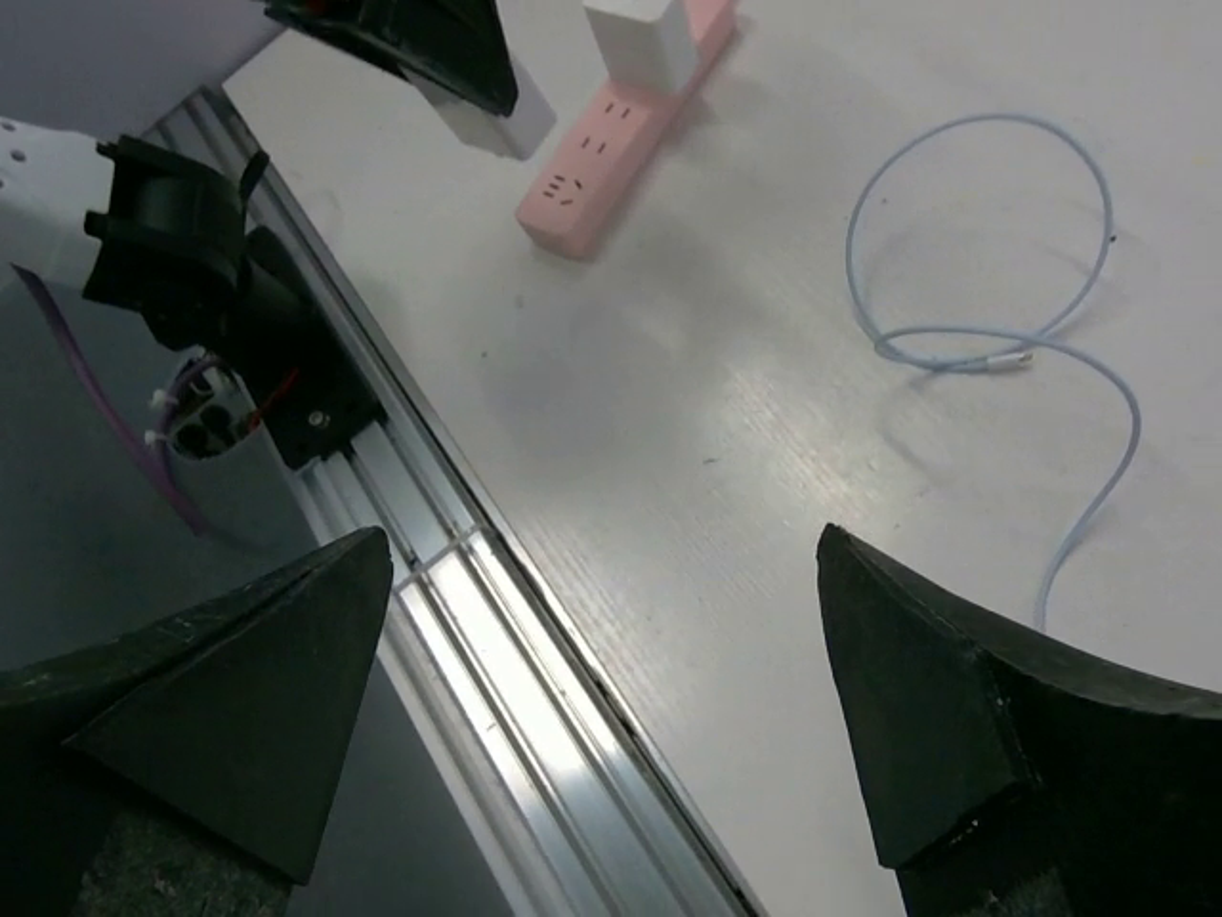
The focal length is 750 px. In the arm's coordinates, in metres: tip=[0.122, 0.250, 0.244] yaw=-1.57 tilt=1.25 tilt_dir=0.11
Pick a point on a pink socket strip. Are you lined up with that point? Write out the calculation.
Pink socket strip: at (566, 211)
Going straight down, the gripper lands at: (768, 658)
Error right in the image ≈ -0.101 m
Error up in the image ≈ 0.260 m
Image right, in the arm's axes = (cos(yaw), sin(yaw)) = (cos(-1.57), sin(-1.57)) = (0.001, -1.000)
Image up, in the arm's axes = (-sin(yaw), cos(yaw)) = (1.000, 0.001)
Move = error right · image right + error up · image up = -0.101 · (0.001, -1.000) + 0.260 · (1.000, 0.001) = (0.260, 0.101) m
Goal = tip + move = (0.122, 0.250) + (0.260, 0.101) = (0.382, 0.351) m
Length of the move = √(0.260² + 0.101²) = 0.279 m
Lined up (within 0.02 m)? 0.279 ≥ 0.02, so no
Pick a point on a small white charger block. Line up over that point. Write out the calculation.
Small white charger block: at (642, 37)
Going straight down, the gripper lands at: (768, 658)
Error right in the image ≈ -0.039 m
Error up in the image ≈ 0.332 m
Image right, in the arm's axes = (cos(yaw), sin(yaw)) = (cos(-1.57), sin(-1.57)) = (0.001, -1.000)
Image up, in the arm's axes = (-sin(yaw), cos(yaw)) = (1.000, 0.001)
Move = error right · image right + error up · image up = -0.039 · (0.001, -1.000) + 0.332 · (1.000, 0.001) = (0.332, 0.039) m
Goal = tip + move = (0.122, 0.250) + (0.332, 0.039) = (0.454, 0.289) m
Length of the move = √(0.332² + 0.039²) = 0.334 m
Already lined up (within 0.02 m)? 0.334 ≥ 0.02, so no
